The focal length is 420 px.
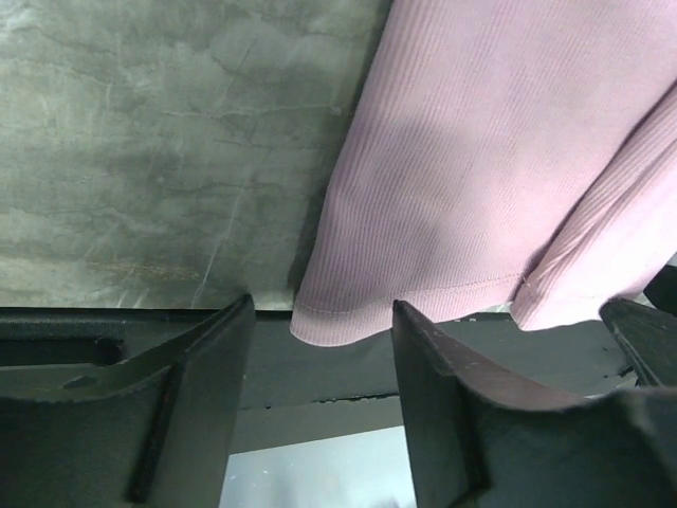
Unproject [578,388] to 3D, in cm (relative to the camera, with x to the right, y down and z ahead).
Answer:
(22.0, 12.1, 37.5)

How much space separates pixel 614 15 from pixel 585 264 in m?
0.095

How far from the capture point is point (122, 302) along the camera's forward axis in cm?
13.0

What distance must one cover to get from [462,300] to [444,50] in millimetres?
103

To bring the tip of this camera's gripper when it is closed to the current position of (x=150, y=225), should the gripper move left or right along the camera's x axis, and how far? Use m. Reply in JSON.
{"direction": "left", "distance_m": 0.045}

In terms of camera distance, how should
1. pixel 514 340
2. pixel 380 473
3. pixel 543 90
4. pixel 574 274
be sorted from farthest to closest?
pixel 380 473
pixel 514 340
pixel 574 274
pixel 543 90

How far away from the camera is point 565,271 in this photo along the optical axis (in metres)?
0.169

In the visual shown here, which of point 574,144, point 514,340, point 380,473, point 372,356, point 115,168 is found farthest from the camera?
point 380,473

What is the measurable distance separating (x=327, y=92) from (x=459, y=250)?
0.080 meters

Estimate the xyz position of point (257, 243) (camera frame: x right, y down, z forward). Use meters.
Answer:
(-0.025, -0.004, 0.130)

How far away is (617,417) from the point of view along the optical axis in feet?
0.111

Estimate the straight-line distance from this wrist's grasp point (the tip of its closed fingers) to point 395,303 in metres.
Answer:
0.027

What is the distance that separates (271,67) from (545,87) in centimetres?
8.0

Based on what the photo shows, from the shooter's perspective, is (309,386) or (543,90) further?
(309,386)

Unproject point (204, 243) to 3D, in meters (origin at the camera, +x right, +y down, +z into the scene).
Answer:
(-0.039, -0.004, 0.123)

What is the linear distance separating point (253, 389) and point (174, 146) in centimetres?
12.4

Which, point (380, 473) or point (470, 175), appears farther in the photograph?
point (380, 473)

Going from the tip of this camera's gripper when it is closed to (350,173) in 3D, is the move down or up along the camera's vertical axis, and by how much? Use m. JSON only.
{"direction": "up", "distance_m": 0.041}

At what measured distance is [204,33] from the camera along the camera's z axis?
0.083 m

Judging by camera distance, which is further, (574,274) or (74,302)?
(574,274)

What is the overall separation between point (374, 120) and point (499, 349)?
7.65 inches

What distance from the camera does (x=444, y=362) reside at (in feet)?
0.287

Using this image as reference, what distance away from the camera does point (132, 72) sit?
8.4 centimetres

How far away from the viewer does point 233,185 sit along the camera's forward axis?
4.39 inches

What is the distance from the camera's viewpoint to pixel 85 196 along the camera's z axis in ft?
0.329

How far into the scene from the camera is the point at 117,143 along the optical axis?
0.093m

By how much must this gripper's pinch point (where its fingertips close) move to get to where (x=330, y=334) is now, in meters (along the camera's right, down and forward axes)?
(0.003, 0.012, 0.008)
